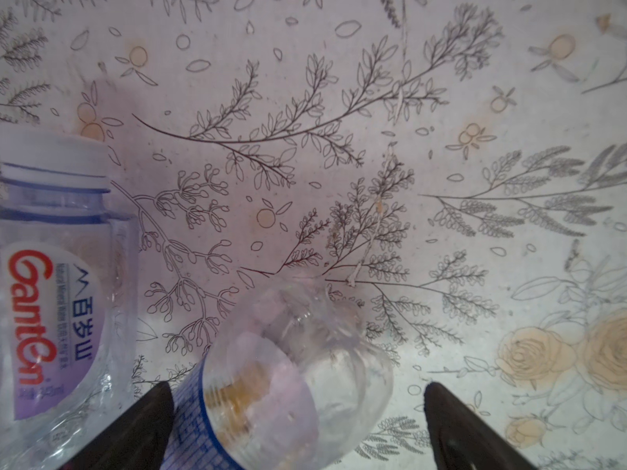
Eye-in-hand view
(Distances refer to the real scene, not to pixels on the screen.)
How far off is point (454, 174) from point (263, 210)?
~8.7 centimetres
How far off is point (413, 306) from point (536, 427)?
~8.6 centimetres
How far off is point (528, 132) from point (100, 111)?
~19.3 centimetres
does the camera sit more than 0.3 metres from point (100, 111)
no
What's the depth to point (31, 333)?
~8.5 centimetres
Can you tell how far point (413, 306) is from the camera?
~12.9 centimetres
